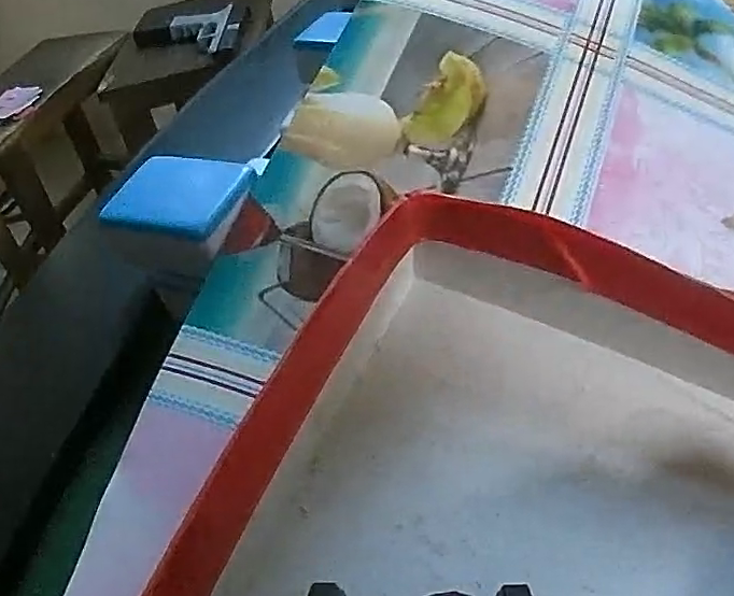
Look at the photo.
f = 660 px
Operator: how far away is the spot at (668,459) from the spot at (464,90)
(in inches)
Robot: Roughly 4.4 inches.
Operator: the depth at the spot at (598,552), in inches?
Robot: 4.5 inches from the camera.
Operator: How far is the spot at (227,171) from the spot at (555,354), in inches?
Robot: 3.8 inches or so.
